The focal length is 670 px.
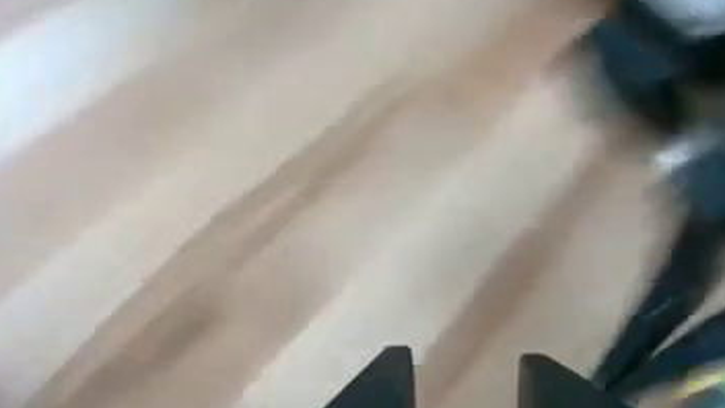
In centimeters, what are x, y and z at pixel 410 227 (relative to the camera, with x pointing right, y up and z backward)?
(2.2, -1.1, -30.1)

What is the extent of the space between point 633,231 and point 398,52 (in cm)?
15.0

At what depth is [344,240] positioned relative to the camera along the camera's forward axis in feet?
0.956

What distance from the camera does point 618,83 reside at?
0.735ft

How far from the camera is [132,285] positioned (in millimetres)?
263

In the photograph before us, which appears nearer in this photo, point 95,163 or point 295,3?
point 95,163

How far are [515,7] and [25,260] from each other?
11.05 inches

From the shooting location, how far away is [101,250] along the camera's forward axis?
0.877 ft

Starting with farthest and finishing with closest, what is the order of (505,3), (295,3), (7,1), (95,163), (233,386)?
(505,3)
(295,3)
(7,1)
(95,163)
(233,386)

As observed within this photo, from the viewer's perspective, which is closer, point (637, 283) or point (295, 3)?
point (637, 283)

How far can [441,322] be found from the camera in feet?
0.926

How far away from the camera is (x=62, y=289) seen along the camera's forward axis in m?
0.257

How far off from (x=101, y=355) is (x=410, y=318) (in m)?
0.121

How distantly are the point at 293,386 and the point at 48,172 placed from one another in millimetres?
131

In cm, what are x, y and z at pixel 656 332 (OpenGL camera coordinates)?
(9.6, -4.2, -20.9)

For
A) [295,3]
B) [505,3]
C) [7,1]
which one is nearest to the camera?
[7,1]

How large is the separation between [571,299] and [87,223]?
210mm

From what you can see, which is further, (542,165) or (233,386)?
(542,165)

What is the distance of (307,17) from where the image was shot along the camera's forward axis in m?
0.346

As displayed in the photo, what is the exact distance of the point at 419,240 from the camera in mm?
299

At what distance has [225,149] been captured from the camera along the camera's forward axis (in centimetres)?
30.0

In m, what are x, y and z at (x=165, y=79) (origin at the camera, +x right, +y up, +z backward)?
(-0.087, 0.055, -0.311)

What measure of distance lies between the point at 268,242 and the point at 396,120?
0.297ft
